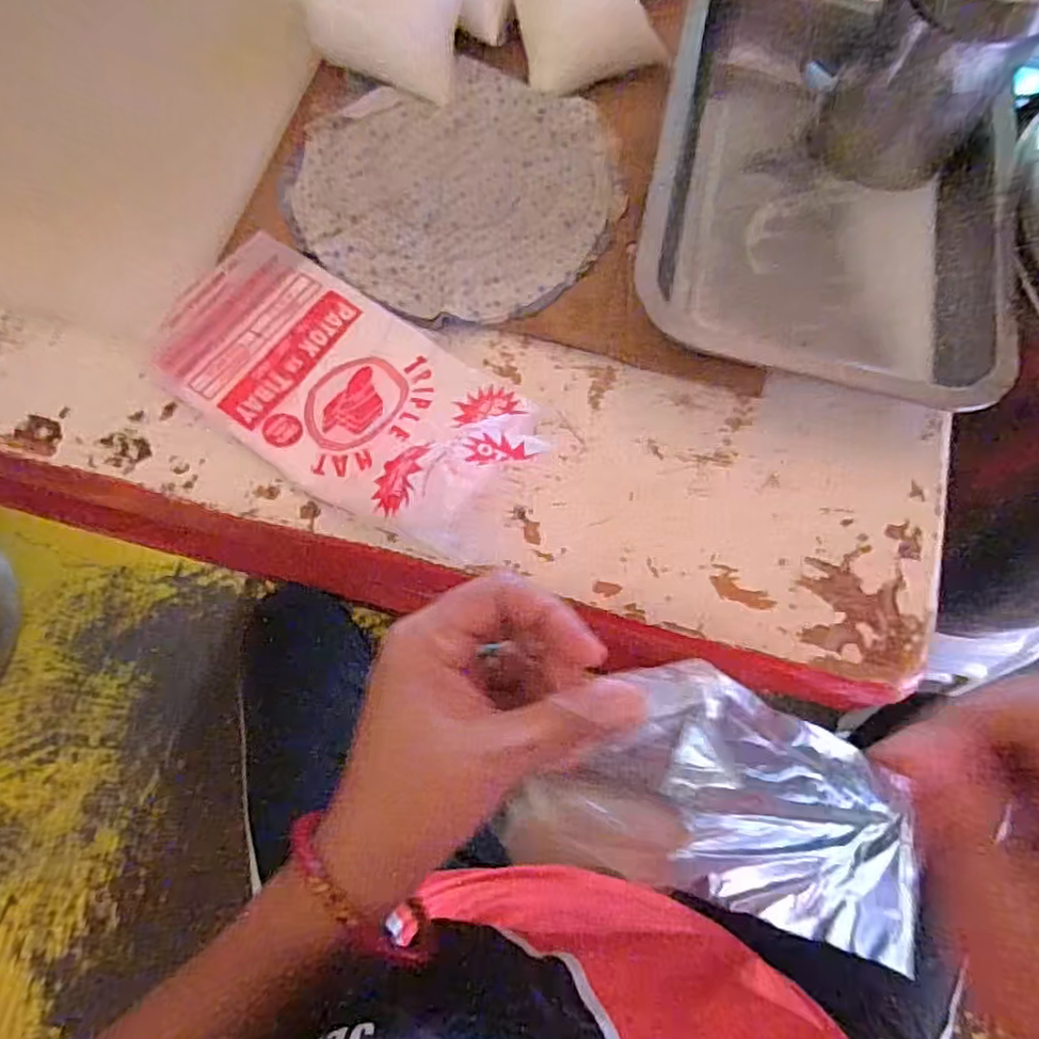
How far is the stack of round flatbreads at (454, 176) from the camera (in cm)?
39.6
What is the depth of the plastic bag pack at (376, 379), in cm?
34.1
